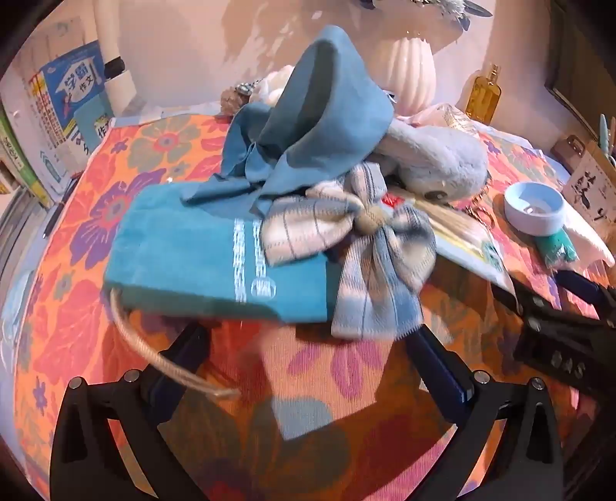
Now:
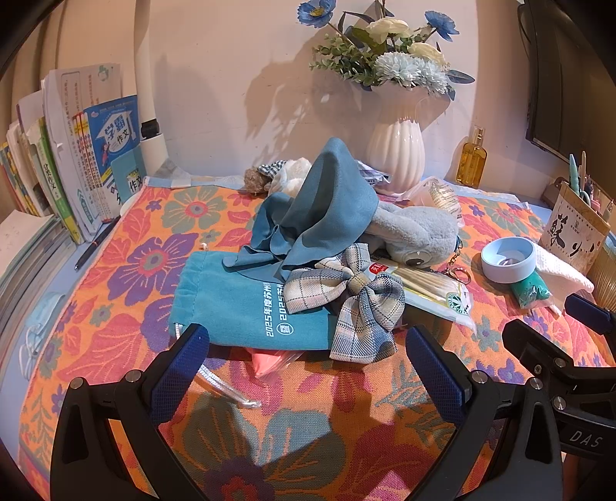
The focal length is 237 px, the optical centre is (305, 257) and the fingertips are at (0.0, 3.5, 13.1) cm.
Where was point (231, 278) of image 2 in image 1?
[191, 217]
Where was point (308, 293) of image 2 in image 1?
[296, 234]
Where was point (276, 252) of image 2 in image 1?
[254, 178]
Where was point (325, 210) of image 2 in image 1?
[319, 116]
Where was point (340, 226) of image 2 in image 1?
[342, 137]
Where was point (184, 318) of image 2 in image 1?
[122, 280]
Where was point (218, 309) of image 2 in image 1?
[169, 263]
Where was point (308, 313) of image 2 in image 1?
[297, 264]
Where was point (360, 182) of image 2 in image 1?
[369, 84]
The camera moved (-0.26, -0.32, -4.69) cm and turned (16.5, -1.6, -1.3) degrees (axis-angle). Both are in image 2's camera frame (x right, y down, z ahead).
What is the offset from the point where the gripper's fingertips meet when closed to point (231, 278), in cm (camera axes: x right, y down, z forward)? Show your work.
Same point in image 1: (191, 217)
Lens distortion: too large to triangulate
Depth: about 15.3 cm
Right of the camera = (x - centre x) * depth / focal length = (231 - 305) * 15.3 / 237 = -4.8 cm
Down from the camera = (y - centre y) * depth / focal length = (278 - 257) * 15.3 / 237 = 1.4 cm
From the fingertips = (right, down, depth) - fingertips = (-4.8, 1.4, 15.3) - (0.0, 3.5, 13.1) = (-4.8, -2.1, 2.2) cm
Between the fingers? no
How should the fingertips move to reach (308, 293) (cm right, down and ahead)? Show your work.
Same point in image 1: (296, 234)
Lens distortion: small
With the camera's turn undone = (296, 234) rotated by (-16.5, 1.6, 1.3) degrees = (302, 303)
Shift in y = 303 - 293 = 10 px
Pixels from centre = 303 - 257 = 46 px
Depth = (focal length * move down - pixels from centre * move ahead) / shift = (237 * (-0.32) - 46 * (-4.69)) / 10 = (-75.84 - (-215.74)) / 10 = 139.9 / 10 = 14.0 cm
Right of the camera = (x - centre x) * depth / focal length = (308 - 305) * 14.0 / 237 = 0.2 cm
Down from the camera = (y - centre y) * depth / focal length = (293 - 257) * 14.0 / 237 = 2.1 cm
From the fingertips = (right, down, depth) - fingertips = (0.2, 2.1, 14.0) - (0.0, 3.5, 13.1) = (0.2, -1.4, 0.9) cm
Between the fingers? maybe
